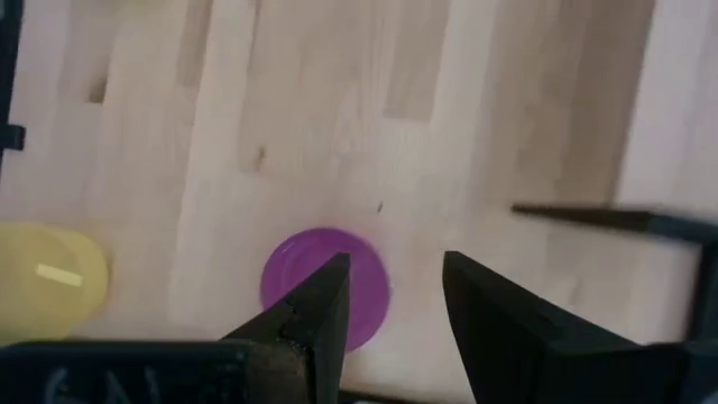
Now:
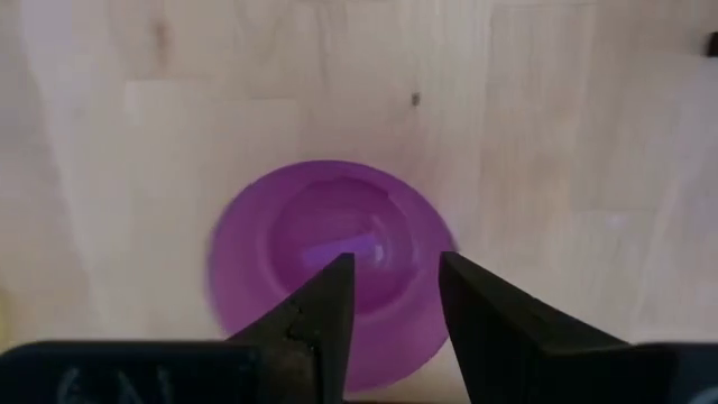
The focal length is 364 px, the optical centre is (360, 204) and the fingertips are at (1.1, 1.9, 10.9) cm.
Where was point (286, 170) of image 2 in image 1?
[309, 233]
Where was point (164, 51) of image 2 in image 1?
[261, 161]
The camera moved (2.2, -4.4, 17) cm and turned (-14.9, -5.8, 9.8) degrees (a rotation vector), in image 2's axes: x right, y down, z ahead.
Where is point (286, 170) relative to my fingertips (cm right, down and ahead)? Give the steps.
Same point in image 1: (309, 233)
Lens distortion: small
Corrected for the turn = (309, 233) rotated by (14.9, 5.8, -9.8) degrees = (343, 143)
Parallax in x = 343 - 286 = 57 px
Pixels from centre = 343 - 360 = -17 px
Depth = (focal length · move right - pixels from centre · move ahead) / parallax = (364 · 2.2 - (-17) · 17) / 57 = (800.8 - (-289)) / 57 = 1089.8 / 57 = 19.1 cm
Right of the camera = (x - centre x) · depth / focal length = (286 - 360) · 19.1 / 364 = -3.9 cm
Down from the camera = (y - centre y) · depth / focal length = (170 - 204) · 19.1 / 364 = -1.8 cm
From the fingertips = (right, down, depth) - fingertips = (-3.9, -1.8, 19.1) - (1.1, 1.9, 10.9) = (-5.0, -3.7, 8.2) cm
Between the fingers? no
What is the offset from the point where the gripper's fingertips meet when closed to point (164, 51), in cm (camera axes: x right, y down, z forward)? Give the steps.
Same point in image 1: (261, 161)
Lens distortion: small
Corrected for the turn = (261, 161) rotated by (14.9, 5.8, -9.8) degrees = (281, 78)
Parallax in x = 281 - 164 = 117 px
Pixels from centre = 281 - 360 = -79 px
Depth = (focal length · move right - pixels from centre · move ahead) / parallax = (364 · 2.2 - (-79) · 17) / 117 = (800.8 - (-1343)) / 117 = 2143.8 / 117 = 18.3 cm
Right of the camera ≈ -10.0 cm
Down from the camera ≈ -7.8 cm
From the fingertips = (right, down, depth) - fingertips = (-10.0, -7.8, 18.3) - (1.1, 1.9, 10.9) = (-11.1, -9.7, 7.4) cm
Between the fingers? no
